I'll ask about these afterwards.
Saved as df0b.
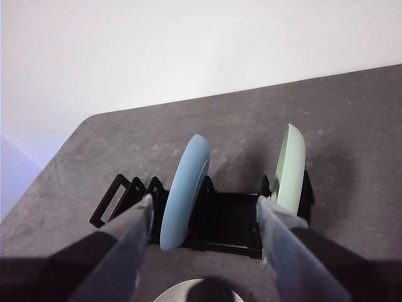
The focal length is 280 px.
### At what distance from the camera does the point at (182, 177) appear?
38.3 cm

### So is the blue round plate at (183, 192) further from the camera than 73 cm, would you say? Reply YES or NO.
NO

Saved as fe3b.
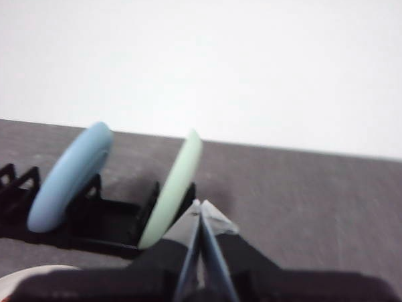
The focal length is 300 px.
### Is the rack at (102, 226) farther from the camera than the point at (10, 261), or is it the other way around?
The rack at (102, 226)

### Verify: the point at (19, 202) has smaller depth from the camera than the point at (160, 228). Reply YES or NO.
NO

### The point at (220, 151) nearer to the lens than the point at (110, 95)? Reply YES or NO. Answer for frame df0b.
YES

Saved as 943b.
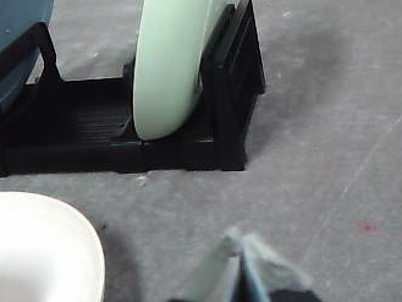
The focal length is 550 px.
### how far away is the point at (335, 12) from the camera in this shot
55.3 cm

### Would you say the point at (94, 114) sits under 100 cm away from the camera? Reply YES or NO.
YES

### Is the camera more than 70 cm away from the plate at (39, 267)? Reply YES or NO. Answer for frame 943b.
NO

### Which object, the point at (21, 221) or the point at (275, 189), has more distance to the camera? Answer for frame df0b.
The point at (21, 221)

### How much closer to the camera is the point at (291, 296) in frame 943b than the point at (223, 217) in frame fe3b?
3.5 cm

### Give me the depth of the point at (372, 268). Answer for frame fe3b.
46.2 cm

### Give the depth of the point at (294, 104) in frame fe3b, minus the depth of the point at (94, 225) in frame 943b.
43.5 cm

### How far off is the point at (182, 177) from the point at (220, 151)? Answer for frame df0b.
28.4 cm

